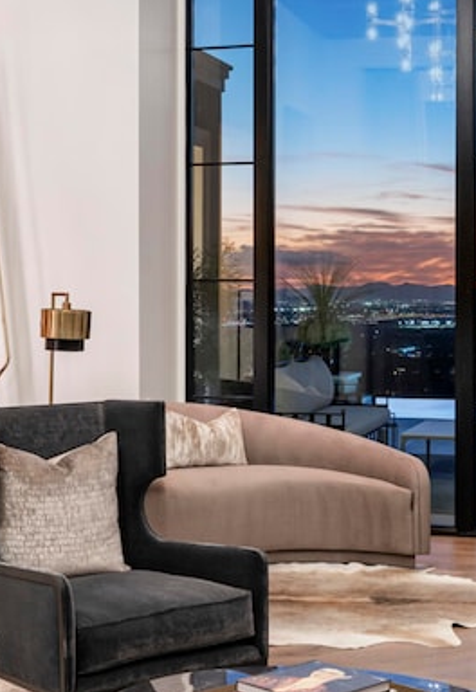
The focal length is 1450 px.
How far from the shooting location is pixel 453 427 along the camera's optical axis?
770cm

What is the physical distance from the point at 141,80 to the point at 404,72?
140 centimetres

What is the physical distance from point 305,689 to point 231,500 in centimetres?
337

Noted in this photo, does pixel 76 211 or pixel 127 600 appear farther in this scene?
pixel 76 211

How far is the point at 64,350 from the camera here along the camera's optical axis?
7.17 meters

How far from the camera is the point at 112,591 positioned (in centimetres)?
403

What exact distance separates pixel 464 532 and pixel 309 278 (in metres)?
1.55

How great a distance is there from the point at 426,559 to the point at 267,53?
2845 millimetres

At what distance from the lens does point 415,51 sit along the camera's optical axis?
768 cm

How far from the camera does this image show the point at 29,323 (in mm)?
7555

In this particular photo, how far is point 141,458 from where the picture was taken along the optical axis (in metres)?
4.60

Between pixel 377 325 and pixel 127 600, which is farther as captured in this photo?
pixel 377 325

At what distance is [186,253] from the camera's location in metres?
7.99

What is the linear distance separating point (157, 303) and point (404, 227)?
4.48ft

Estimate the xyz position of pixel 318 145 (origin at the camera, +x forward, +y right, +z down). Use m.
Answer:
(7.83, 0.43, -1.08)

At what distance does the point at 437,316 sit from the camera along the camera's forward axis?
7716mm

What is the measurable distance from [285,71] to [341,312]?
1.34 metres

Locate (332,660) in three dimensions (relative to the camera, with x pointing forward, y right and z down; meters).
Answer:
(5.00, 0.32, 1.06)

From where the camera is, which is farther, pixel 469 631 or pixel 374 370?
pixel 374 370

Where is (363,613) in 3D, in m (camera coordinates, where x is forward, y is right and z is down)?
(5.73, 0.48, 1.03)

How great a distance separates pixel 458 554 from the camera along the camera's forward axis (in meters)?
7.11

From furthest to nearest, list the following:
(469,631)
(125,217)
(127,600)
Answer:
(125,217), (469,631), (127,600)

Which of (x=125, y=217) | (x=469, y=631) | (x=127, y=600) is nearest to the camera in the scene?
(x=127, y=600)
